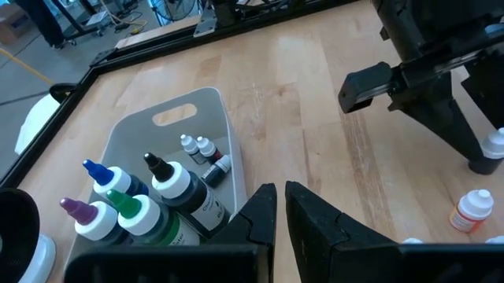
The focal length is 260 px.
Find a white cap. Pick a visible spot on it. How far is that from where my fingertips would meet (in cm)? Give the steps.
Where the fingertips would meet: at (277, 189), depth ≈ 11.0 cm
White cap: at (138, 224), depth ≈ 18.5 cm
Forward = object depth - fingertip depth = 18.5 - 11.0 = 7.5 cm
Right of the fingertips ≈ -9.4 cm
Down from the fingertips ≈ 3.9 cm
Distance = √(forward² + right² + down²) = √(7.5² + (-9.4)² + 3.9²) = 12.6 cm
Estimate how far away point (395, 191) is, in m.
0.240
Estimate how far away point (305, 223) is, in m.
0.078
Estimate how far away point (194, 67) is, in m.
0.513
